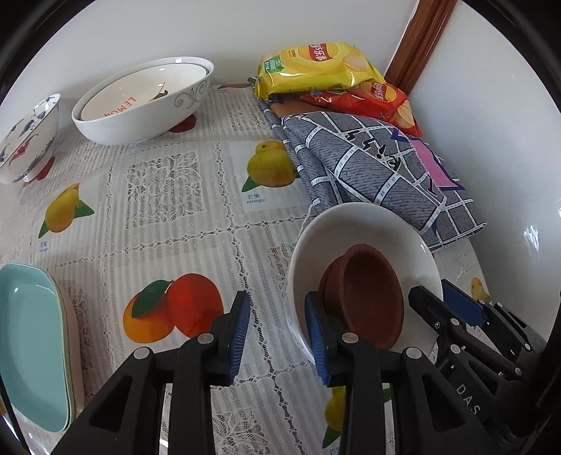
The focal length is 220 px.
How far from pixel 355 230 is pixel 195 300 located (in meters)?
0.128

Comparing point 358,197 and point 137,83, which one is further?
point 137,83

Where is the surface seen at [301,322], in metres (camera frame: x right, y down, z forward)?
(0.012, 0.039, 0.103)

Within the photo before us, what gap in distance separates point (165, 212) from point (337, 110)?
284 millimetres

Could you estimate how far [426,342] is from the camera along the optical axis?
0.115m

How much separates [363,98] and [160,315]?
1.219ft

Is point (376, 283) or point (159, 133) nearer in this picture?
point (376, 283)

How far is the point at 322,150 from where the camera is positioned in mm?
175

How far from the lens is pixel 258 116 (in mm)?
260

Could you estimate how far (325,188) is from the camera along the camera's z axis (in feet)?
0.602

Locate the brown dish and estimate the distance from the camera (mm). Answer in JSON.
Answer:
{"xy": [365, 298], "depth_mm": 130}

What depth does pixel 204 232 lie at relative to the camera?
0.570 feet

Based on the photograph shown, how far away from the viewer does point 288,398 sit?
0.130 m

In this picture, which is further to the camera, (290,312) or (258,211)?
(258,211)

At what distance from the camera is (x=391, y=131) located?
0.731ft

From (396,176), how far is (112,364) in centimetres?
26.6

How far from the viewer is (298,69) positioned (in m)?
0.223

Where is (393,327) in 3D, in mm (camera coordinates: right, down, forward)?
(78, 56, 123)
